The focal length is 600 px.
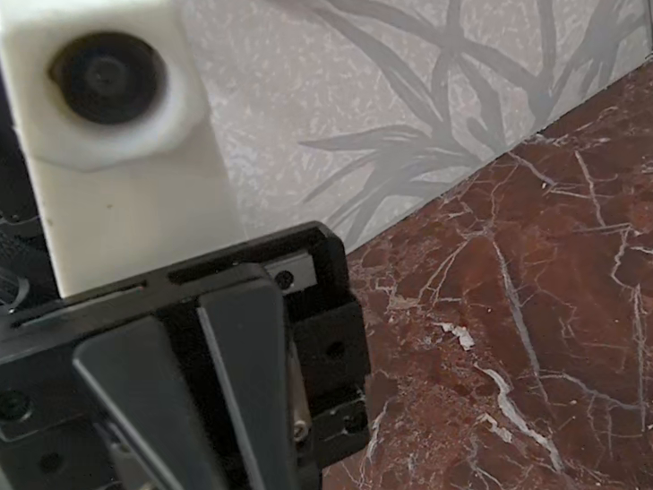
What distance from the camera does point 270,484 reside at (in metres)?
0.121

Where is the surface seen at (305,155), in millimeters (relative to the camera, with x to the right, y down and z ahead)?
(-22, -101, 774)

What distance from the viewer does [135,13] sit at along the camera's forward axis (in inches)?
4.60

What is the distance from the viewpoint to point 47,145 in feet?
0.423

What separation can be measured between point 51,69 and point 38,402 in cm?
7.6

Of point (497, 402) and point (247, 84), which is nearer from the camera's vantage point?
point (497, 402)

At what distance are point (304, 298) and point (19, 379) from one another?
77 mm

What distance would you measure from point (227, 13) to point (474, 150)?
0.359 m

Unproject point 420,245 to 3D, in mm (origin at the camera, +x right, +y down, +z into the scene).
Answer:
(110, 2, 686)

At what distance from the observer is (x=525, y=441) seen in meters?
0.439

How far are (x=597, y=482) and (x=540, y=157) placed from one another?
40.9 cm

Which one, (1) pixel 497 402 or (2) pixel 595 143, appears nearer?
(1) pixel 497 402

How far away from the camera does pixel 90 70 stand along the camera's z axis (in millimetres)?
122

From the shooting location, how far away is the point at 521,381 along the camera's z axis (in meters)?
0.483

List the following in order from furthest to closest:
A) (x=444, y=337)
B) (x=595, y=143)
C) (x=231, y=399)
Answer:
(x=595, y=143), (x=444, y=337), (x=231, y=399)

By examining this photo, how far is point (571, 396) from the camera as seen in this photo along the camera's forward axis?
0.449 meters

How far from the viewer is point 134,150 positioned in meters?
0.135

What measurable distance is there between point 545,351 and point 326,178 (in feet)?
1.275

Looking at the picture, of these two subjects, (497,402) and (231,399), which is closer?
(231,399)

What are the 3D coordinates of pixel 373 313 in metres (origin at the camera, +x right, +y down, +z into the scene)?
(0.052, 0.069, 0.635)

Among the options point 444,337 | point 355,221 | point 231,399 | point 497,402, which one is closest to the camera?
point 231,399

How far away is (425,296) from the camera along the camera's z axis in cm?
61.9

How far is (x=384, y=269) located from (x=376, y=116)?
201mm
